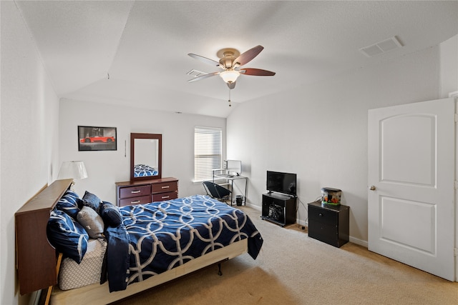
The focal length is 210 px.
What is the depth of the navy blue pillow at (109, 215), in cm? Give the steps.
Endpoints: (102, 201), (115, 227)
True size ~ 31.8 cm
Size in the image = sqrt((115 - 102)**2 + (227 - 201)**2) = 29 px
Depth = focal length * true size / size in the image = 210 * 31.8 / 29 = 230.3 cm
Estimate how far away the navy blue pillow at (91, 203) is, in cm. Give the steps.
Endpoints: (82, 196), (100, 206)
True size ~ 24.8 cm
Size in the image = sqrt((100 - 82)**2 + (206 - 196)**2) = 21 px
Depth = focal length * true size / size in the image = 210 * 24.8 / 21 = 248.0 cm
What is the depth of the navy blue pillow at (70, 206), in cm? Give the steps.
Endpoints: (60, 198), (80, 209)
True size ~ 23.3 cm
Size in the image = sqrt((80 - 60)**2 + (209 - 198)**2) = 23 px
Depth = focal length * true size / size in the image = 210 * 23.3 / 23 = 212.7 cm
